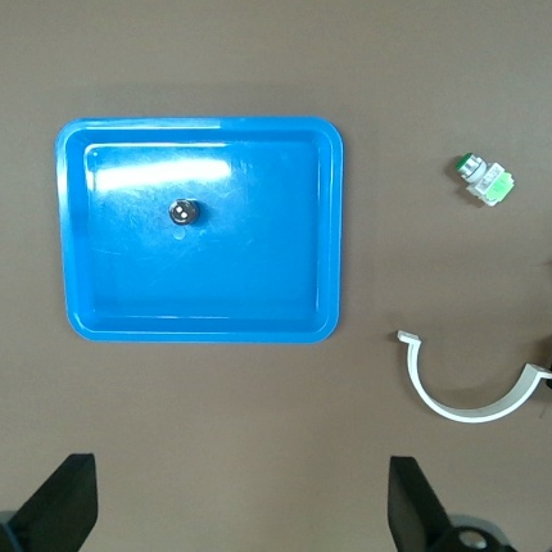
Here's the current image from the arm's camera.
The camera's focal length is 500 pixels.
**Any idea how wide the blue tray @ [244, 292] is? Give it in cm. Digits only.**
33.1

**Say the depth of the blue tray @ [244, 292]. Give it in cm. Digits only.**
62.1

